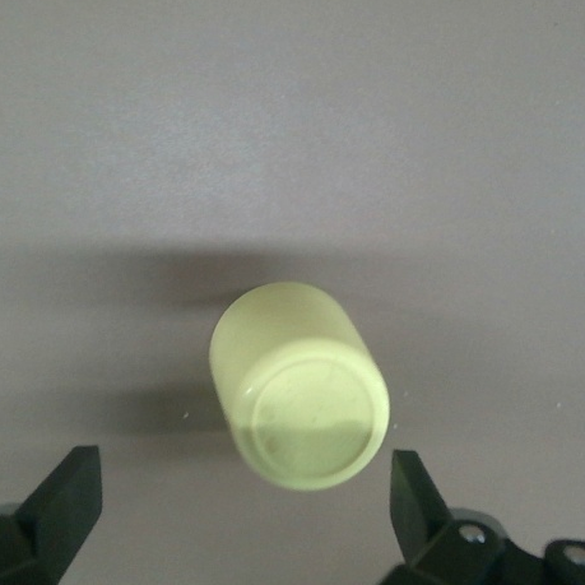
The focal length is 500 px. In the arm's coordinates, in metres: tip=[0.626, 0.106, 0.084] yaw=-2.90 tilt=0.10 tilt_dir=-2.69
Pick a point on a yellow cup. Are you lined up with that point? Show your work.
Yellow cup: pixel (301, 389)
Where the gripper would land: (250, 451)
Offset right in the picture ≈ 0.018 m
Offset up in the picture ≈ 0.021 m
Picture right, in the arm's axes = (cos(yaw), sin(yaw)) = (cos(-2.90), sin(-2.90)) = (-0.971, -0.239)
Picture up, in the arm's axes = (-sin(yaw), cos(yaw)) = (0.239, -0.971)
Move = offset right × picture right + offset up × picture up = 0.018 × (-0.971, -0.239) + 0.021 × (0.239, -0.971) = (-0.012, -0.025) m
New position = tip + move = (0.626, 0.106) + (-0.012, -0.025) = (0.614, 0.081) m
Distance to move = √((-0.012)² + (-0.025)²) = 0.028 m
Lined up (within 0.02 m)? 0.028 ≥ 0.02, so no
